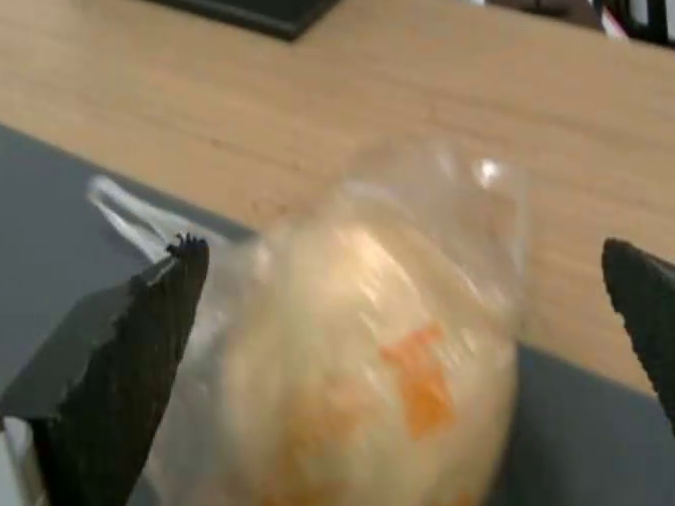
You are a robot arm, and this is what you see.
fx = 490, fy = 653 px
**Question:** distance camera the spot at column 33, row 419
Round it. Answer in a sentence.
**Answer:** The distance from the camera to the spot at column 33, row 419 comes out to 3in.

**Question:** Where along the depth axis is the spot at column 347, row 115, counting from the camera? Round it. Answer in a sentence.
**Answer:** The distance from the camera to the spot at column 347, row 115 comes out to 10in.

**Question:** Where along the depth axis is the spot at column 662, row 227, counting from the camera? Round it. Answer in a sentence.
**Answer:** Along the camera's viewing axis, the spot at column 662, row 227 is 8in out.

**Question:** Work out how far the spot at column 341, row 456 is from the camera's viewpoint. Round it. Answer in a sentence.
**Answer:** The depth of the spot at column 341, row 456 is 4in.

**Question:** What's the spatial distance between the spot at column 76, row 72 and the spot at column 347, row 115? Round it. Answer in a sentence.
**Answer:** The 3D distance between the spot at column 76, row 72 and the spot at column 347, row 115 comes to 6in.

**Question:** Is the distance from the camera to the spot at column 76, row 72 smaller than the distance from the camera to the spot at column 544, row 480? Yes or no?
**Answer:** no

